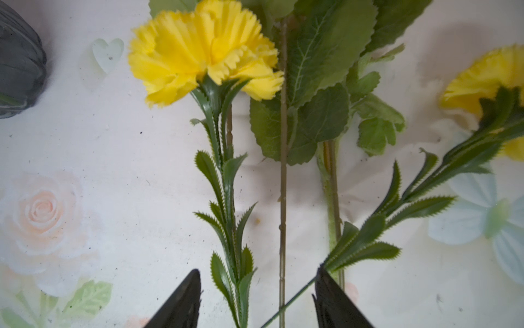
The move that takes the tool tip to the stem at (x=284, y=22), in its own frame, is 1.4 centimeters to the right, 11.2 centimeters up and 6.5 centimeters forward.
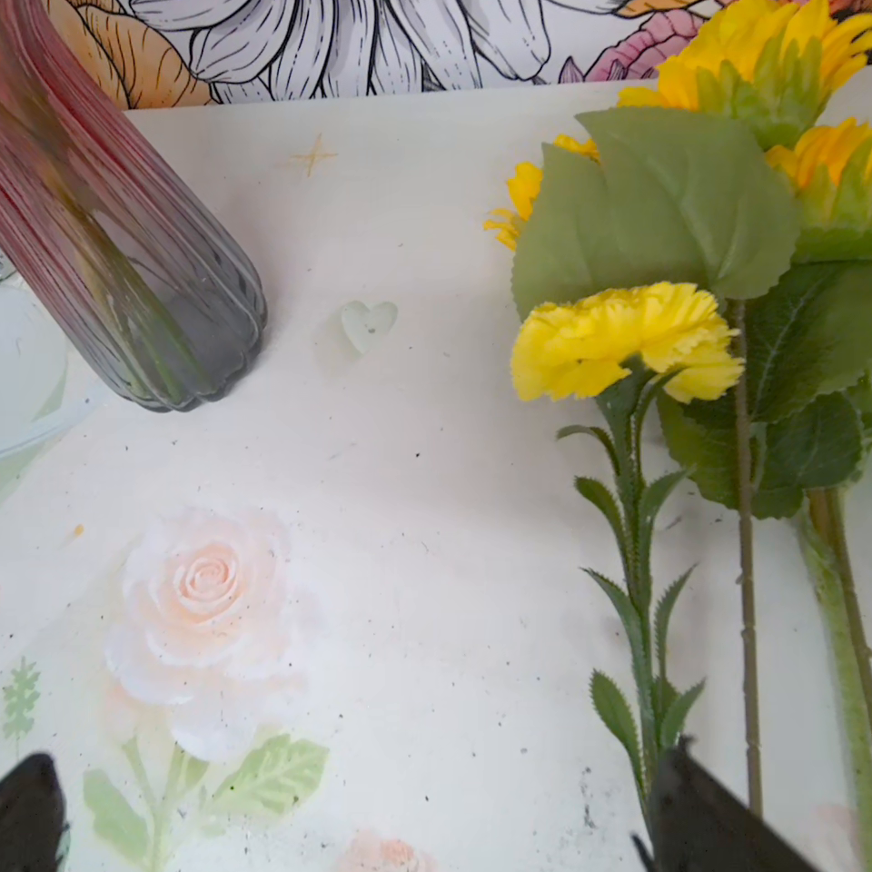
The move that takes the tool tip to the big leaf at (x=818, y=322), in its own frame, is 16.9 centimeters to the right, 2.0 centimeters up and 15.5 centimeters forward.
